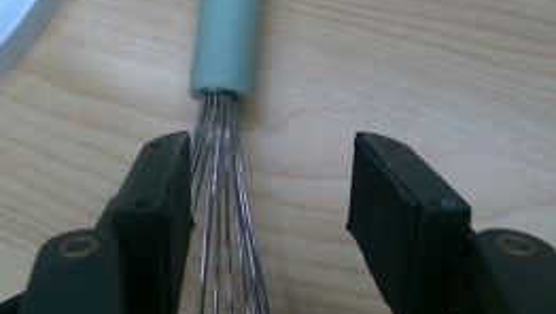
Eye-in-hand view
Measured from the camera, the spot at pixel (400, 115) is 169 millimetres away.
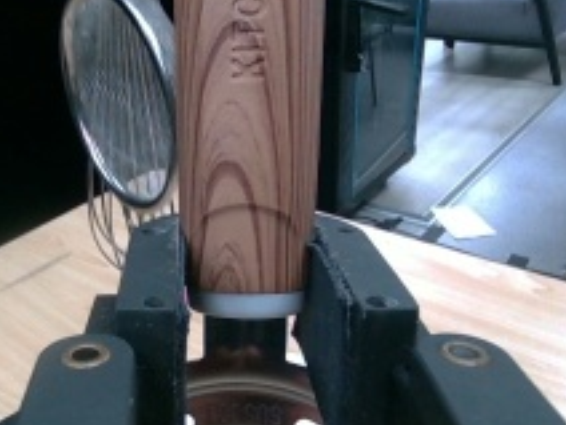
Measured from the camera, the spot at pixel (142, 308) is 73 millimetres away.
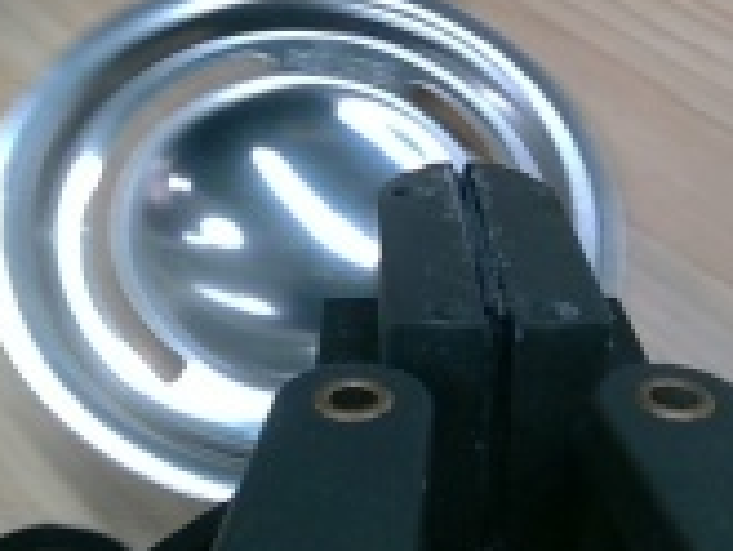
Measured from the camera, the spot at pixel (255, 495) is 61 millimetres away.
